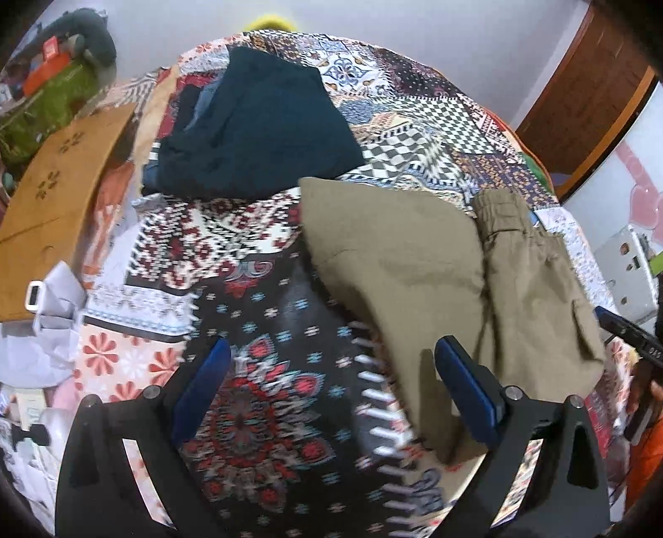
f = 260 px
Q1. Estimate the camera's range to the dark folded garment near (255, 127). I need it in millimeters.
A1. 289

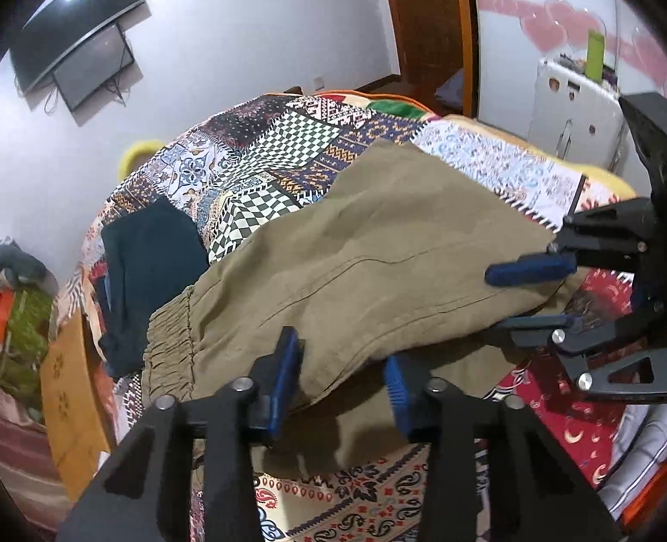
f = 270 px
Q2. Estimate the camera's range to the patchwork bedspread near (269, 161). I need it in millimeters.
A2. 493

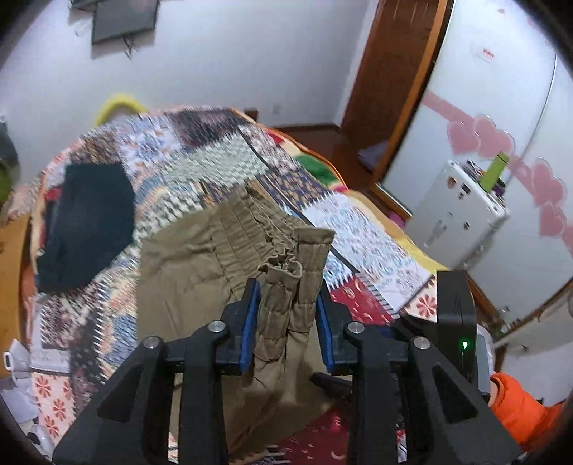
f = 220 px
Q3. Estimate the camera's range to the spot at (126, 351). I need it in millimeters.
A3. 158

